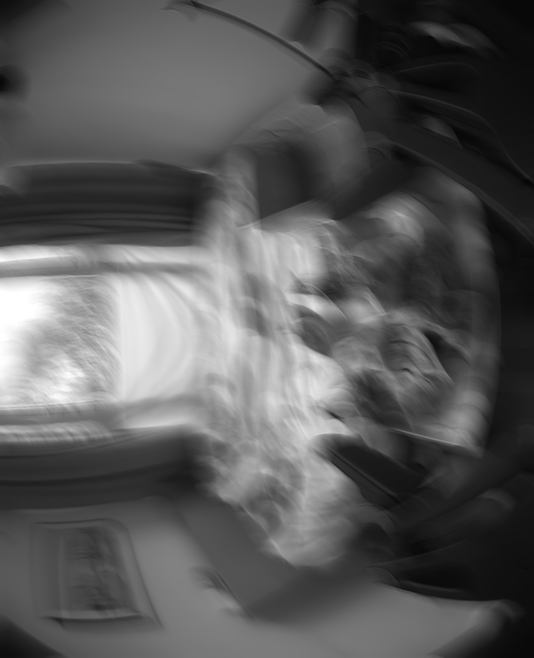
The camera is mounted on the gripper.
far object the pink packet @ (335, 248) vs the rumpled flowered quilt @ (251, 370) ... rumpled flowered quilt
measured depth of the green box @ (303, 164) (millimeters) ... 544
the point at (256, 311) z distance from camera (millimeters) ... 1105
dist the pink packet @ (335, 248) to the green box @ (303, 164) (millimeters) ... 290
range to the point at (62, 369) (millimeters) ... 1395
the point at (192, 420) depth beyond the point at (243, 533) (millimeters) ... 763
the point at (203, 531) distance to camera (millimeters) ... 1026
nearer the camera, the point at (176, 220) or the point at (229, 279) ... point at (229, 279)
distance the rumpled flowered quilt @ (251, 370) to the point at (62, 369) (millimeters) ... 1339
